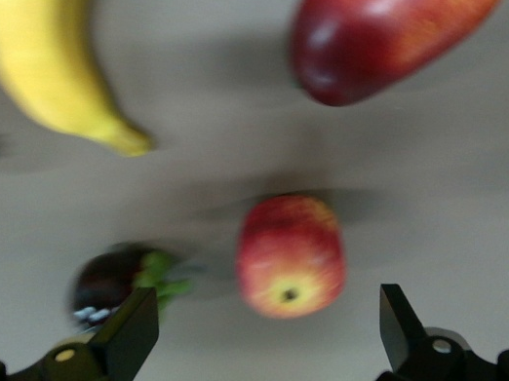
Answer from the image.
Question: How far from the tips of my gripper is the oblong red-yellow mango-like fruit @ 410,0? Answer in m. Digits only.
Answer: 0.134

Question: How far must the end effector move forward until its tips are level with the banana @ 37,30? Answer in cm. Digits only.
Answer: 2.7

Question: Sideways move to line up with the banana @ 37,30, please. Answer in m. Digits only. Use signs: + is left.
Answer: 0.114

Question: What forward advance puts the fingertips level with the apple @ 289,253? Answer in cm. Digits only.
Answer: 4.6

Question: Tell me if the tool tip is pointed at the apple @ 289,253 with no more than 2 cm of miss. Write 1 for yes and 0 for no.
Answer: 1

